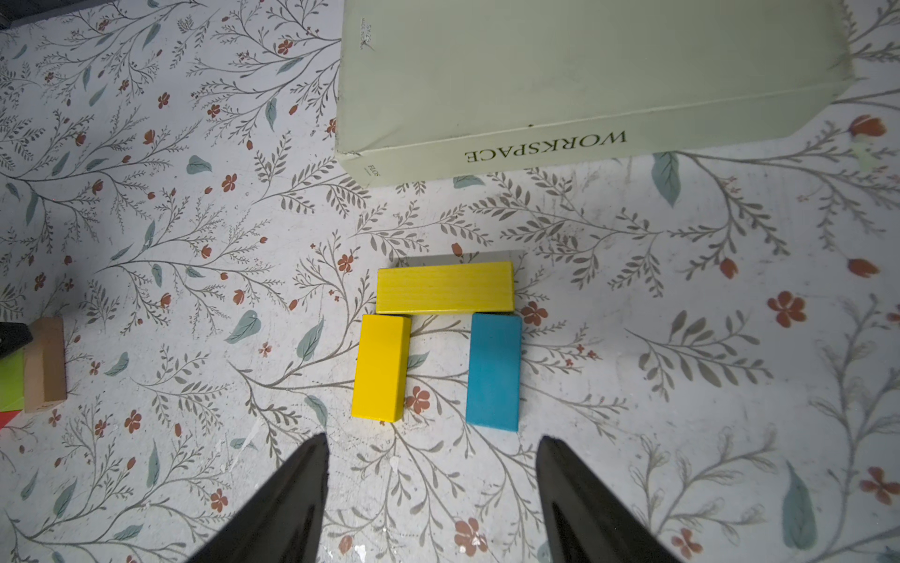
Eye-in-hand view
| forward gap from the gripper tips along the tool axis to the teal block at (495, 348) | 87 mm. |
| tool tip to the yellow block at (464, 288) | 114 mm. |
| the teal block at (495, 348) left or right of hand | Right. |
